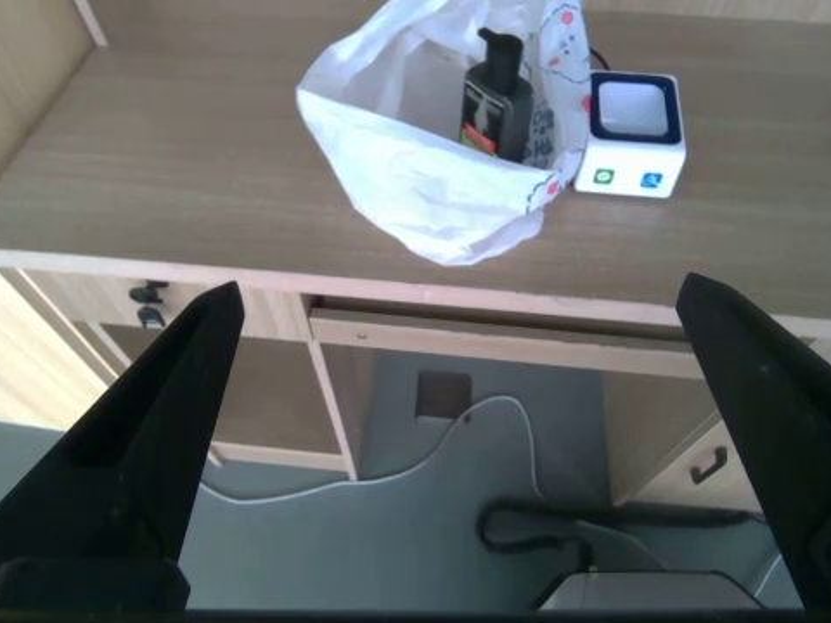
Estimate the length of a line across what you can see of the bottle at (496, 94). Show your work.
Physical span ≈ 6.4 cm
Edges: (464, 90), (532, 99)
Span in the image = √((532 - 464)² + (99 - 90)²) = 69 px
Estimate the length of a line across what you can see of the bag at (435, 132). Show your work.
Physical span ≈ 24.1 cm
Edges: (312, 132), (587, 132)
Span in the image = 587 - 312 = 275 px
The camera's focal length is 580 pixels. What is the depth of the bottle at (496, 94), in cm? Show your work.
Distance from the camera = focal length × physical span / span in the image = 580 × 6.4 / 69 = 53.8 cm
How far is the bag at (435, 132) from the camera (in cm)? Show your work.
Distance from the camera = focal length × physical span / span in the image = 580 × 24.1 / 275 = 50.8 cm
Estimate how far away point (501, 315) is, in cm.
58.9
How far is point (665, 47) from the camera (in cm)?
71.7
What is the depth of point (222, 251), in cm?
52.1
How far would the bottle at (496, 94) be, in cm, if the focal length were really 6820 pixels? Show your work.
Distance from the camera = focal length × physical span / span in the image = 6820 × 6.4 / 69 = 632.6 cm
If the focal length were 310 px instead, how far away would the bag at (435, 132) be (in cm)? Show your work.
Distance from the camera = focal length × physical span / span in the image = 310 × 24.1 / 275 = 27.2 cm
